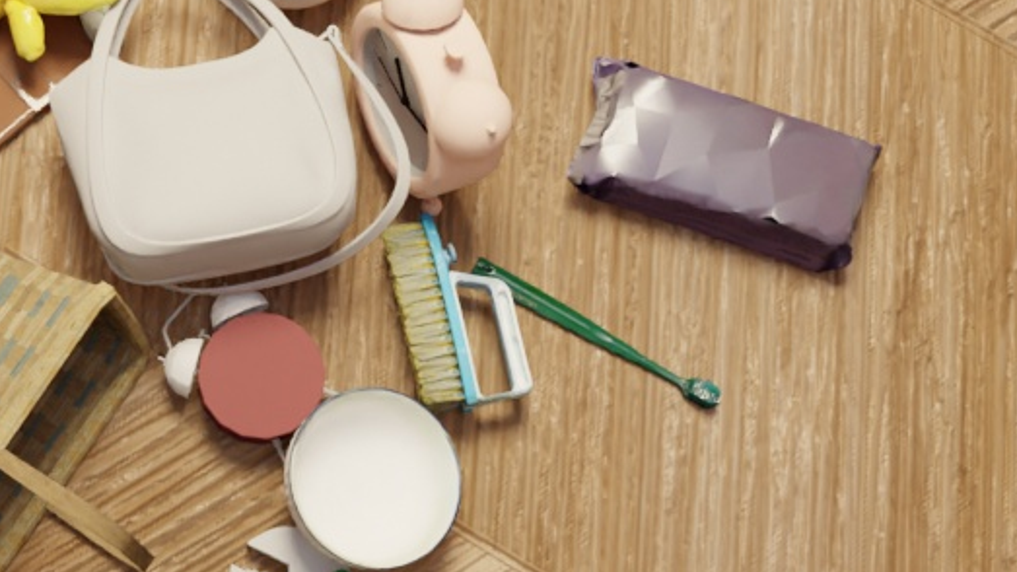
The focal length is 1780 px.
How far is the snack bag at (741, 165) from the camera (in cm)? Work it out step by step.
Edges: (589, 123), (860, 213)
Actual span parallel to the image plane ~ 19.5 cm
Span in the image = sqrt((860 - 589)**2 + (213 - 123)**2) = 286 px
Depth = focal length * actual span / span in the image = 1780 * 19.5 / 286 = 121.4 cm
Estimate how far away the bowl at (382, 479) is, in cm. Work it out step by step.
Edges: (372, 388), (372, 571)
Actual span parallel to the image plane ~ 11.9 cm
Span in the image = 571 - 388 = 183 px
Depth = focal length * actual span / span in the image = 1780 * 11.9 / 183 = 115.7 cm
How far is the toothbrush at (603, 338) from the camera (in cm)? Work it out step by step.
Edges: (471, 267), (720, 403)
Actual span parallel to the image plane ~ 19.3 cm
Span in the image = sqrt((720 - 471)**2 + (403 - 267)**2) = 284 px
Depth = focal length * actual span / span in the image = 1780 * 19.3 / 284 = 121.0 cm
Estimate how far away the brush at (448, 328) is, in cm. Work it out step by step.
Edges: (423, 215), (468, 411)
Actual span parallel to the image plane ~ 13.5 cm
Span in the image = sqrt((468 - 423)**2 + (411 - 215)**2) = 201 px
Depth = focal length * actual span / span in the image = 1780 * 13.5 / 201 = 119.6 cm
